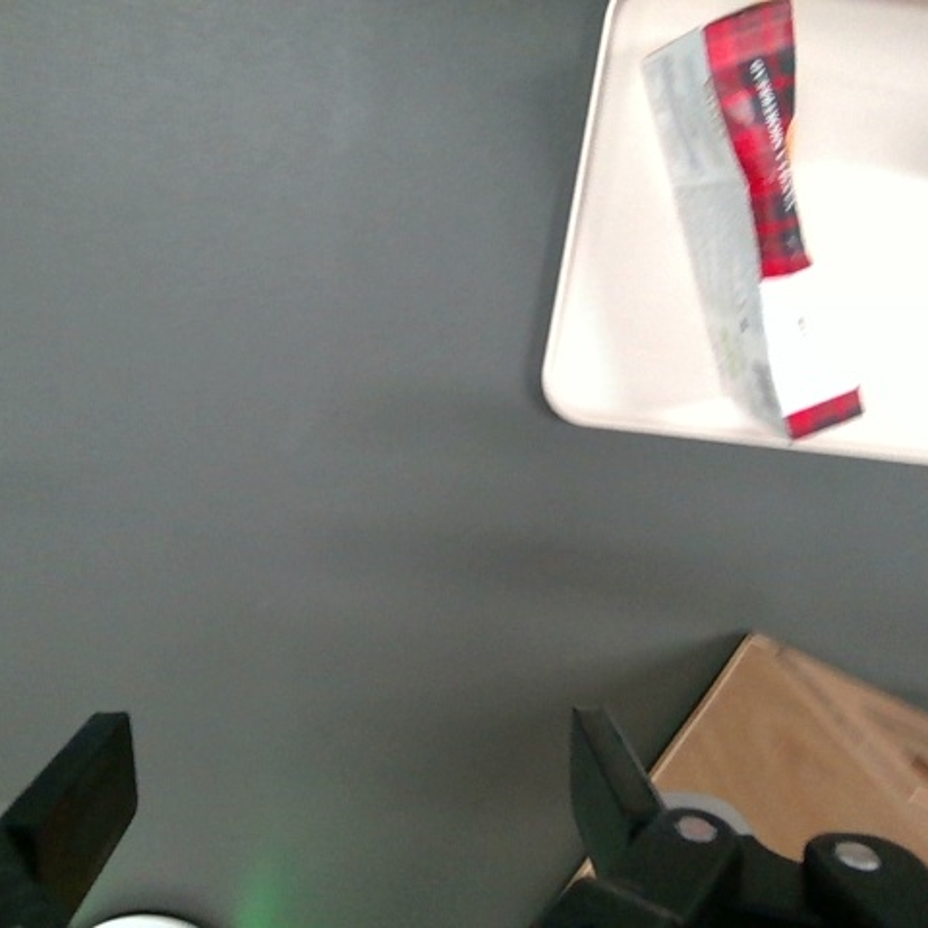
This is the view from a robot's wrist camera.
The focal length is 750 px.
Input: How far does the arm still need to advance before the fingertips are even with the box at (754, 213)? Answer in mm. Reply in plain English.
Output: 220 millimetres from the fingertips.
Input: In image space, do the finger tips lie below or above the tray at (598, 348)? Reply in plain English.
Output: The finger tips appear below the tray at (598, 348) in the camera image.
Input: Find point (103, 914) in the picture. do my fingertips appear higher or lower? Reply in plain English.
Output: The fingertips are higher in the picture.
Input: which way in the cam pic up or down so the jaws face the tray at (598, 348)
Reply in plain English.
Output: Shift up, then it points at the tray at (598, 348).
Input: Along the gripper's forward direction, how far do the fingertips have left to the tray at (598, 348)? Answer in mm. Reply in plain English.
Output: 334 millimetres from the fingertips.
